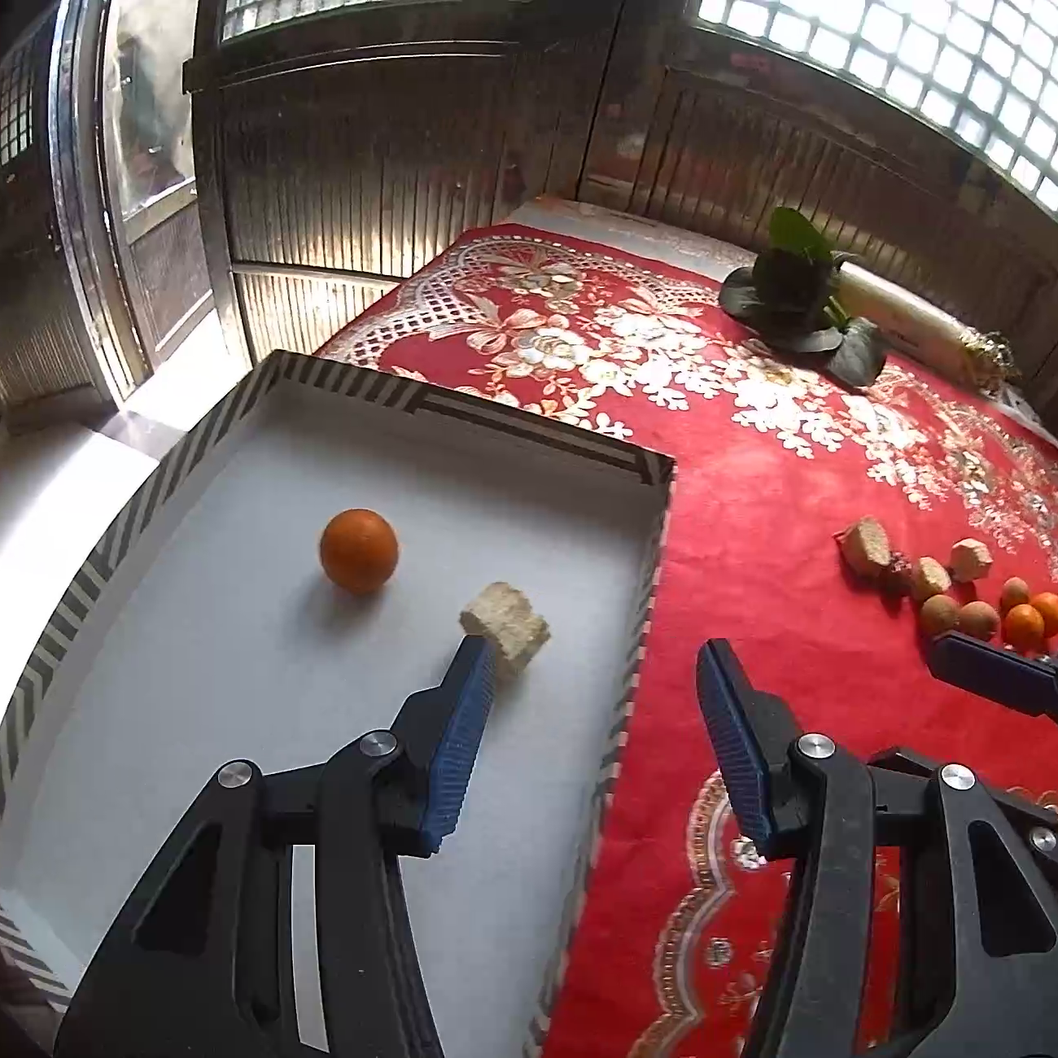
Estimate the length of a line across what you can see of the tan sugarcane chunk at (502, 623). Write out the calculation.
Physical size ≈ 2.9 cm
Endpoints: (480, 593), (531, 660)
Size in the image = √((531 − 480)² + (660 − 593)²) = 84 px
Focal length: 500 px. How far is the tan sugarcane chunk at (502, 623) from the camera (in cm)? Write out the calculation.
Distance from the camera = focal length × physical size ÷ size in the image = 500 × 2.9 ÷ 84 = 17.3 cm
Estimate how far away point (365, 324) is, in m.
0.310
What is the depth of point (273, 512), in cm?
20.2
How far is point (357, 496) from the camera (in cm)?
21.8
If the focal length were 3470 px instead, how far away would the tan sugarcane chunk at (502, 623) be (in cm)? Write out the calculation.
Distance from the camera = focal length × physical size ÷ size in the image = 3470 × 2.9 ÷ 84 = 119.8 cm
